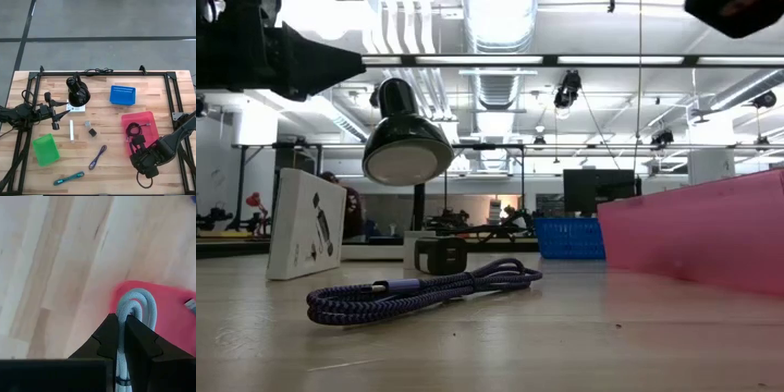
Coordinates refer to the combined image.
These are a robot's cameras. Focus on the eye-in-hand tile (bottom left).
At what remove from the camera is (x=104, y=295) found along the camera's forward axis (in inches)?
8.74

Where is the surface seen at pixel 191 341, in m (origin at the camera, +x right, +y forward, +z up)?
(0.126, 0.233, -0.063)

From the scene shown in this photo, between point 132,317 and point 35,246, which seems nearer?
point 132,317

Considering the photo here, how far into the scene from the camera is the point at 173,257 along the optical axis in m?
0.220

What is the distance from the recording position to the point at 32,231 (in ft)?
0.688

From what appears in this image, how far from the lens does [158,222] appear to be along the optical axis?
21.5 centimetres

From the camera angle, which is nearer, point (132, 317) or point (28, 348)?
point (132, 317)

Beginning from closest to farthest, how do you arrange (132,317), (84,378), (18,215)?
1. (84,378)
2. (132,317)
3. (18,215)

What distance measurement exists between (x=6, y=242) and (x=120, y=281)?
0.141m

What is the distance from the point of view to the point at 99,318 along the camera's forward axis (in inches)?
8.85

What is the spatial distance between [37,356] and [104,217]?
0.190 m

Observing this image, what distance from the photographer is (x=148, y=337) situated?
74 millimetres

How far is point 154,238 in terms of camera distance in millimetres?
217

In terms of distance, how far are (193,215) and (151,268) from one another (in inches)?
3.31

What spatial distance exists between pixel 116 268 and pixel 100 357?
169 millimetres

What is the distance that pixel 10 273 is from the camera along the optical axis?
21.4 cm

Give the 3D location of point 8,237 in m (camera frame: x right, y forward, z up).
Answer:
(-0.104, 0.209, 0.065)
